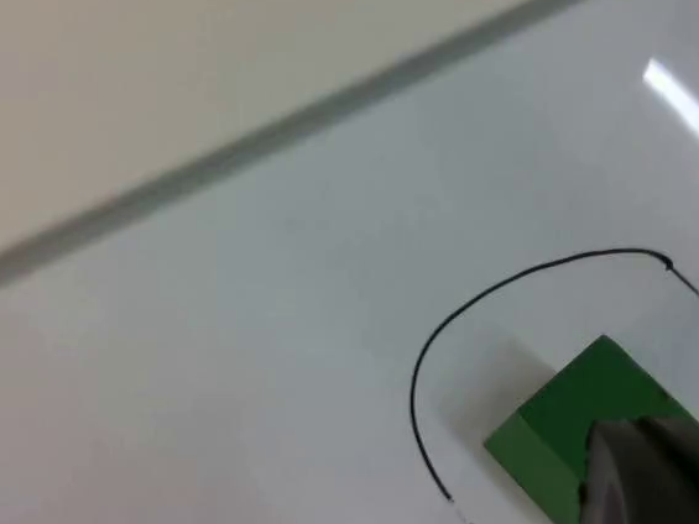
how far is the green cube seen at <593, 386> from point <109, 297> in real life
A. 191.0 cm B. 20.2 cm C. 90.3 cm D. 42.7 cm
B
Let me know the depth of the green cube seen at <593, 386>.
A. 27.3 cm B. 7.1 cm C. 13.9 cm
A
When you look at this picture and think about how far things are from the camera, which would you say is nearer, point <566, 483> or point <298, 310>?
A. point <298, 310> B. point <566, 483>
B
Is point <617, 189> nearer than 28 cm to the camera or not?
A. No B. Yes
A
Judging by depth only, is point <615, 24> nearer to the viewer than point <613, 277>?
A. No B. Yes
A
Say the depth of point <109, 297>.
A. 8.7 cm B. 33.1 cm C. 17.0 cm
B
How far from the camera would you say point <135, 204> is?
A. 35.0 cm B. 18.7 cm
A
